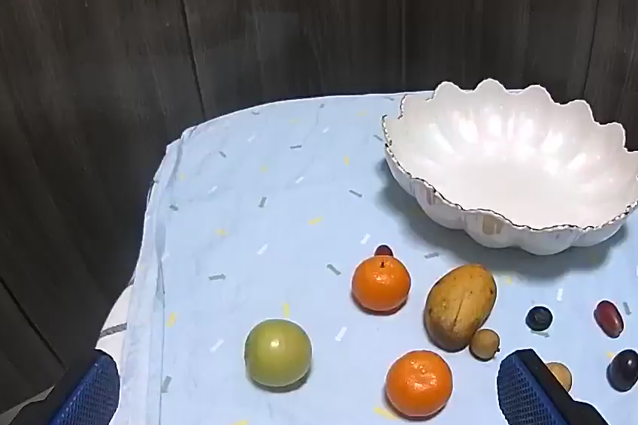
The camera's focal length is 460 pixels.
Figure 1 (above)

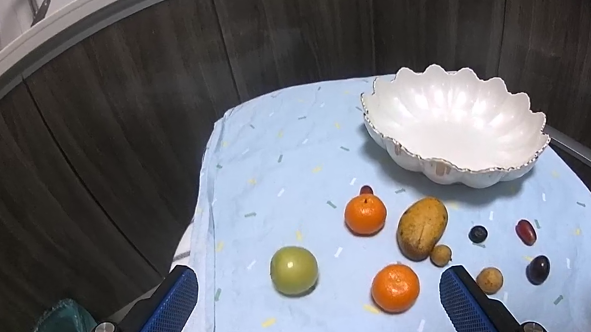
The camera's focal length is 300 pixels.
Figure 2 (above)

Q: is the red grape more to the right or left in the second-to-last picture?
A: right
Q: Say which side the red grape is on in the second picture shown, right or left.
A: right
